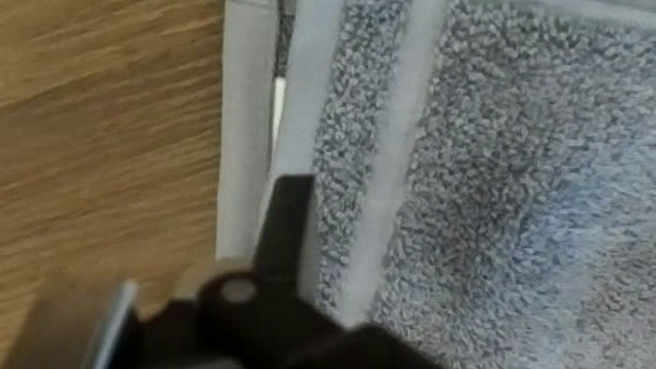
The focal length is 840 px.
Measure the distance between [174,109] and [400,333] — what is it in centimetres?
10.0

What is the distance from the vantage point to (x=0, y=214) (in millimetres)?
293

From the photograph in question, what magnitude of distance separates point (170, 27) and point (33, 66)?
0.149 ft

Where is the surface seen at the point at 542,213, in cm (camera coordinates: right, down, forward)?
(6.2, 0.8, 24.0)

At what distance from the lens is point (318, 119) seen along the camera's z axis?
0.24m

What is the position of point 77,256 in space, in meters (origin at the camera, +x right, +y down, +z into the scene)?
(-0.084, 0.024, 0.298)

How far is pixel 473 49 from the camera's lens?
0.22m

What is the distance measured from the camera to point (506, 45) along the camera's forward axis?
21.7cm

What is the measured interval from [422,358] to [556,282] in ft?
0.55

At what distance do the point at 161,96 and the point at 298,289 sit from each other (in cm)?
15.3

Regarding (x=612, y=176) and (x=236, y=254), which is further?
(x=236, y=254)

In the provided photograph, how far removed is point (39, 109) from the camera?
0.27m

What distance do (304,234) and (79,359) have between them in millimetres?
42

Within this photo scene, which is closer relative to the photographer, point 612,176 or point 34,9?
point 612,176

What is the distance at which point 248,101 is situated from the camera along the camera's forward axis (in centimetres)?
25.3

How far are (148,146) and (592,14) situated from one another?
145 millimetres

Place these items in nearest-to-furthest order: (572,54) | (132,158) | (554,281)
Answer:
(572,54) → (554,281) → (132,158)

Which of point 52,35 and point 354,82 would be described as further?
point 52,35

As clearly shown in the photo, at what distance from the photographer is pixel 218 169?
0.28 m

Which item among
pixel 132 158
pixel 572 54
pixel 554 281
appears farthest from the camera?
pixel 132 158

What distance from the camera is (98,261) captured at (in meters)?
0.30

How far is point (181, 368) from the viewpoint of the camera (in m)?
0.12

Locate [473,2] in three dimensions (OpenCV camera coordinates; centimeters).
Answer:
(3.8, -4.7, 21.2)
